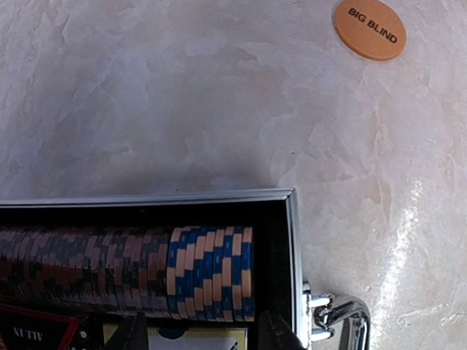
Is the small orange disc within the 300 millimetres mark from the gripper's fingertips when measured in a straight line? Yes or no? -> yes
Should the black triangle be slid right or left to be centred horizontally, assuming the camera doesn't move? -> right
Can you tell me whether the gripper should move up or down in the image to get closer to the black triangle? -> down
